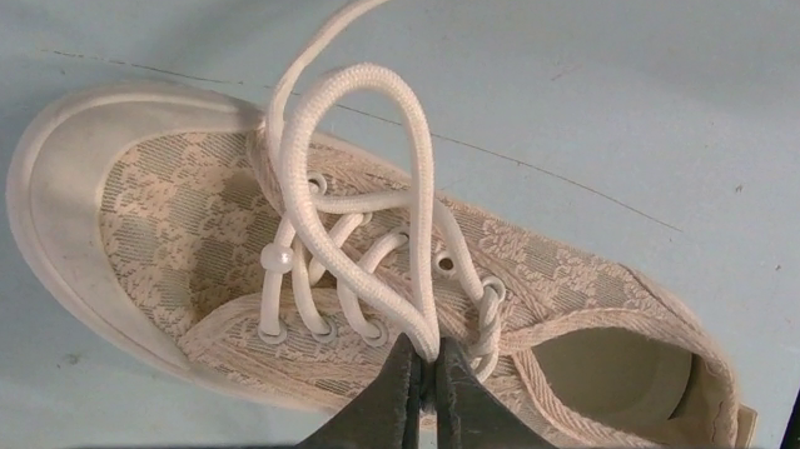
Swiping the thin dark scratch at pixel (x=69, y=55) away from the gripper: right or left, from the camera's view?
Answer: left
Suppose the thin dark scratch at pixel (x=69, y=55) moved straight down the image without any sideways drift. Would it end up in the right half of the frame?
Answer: no
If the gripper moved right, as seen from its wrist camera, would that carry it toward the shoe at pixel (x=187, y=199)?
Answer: no
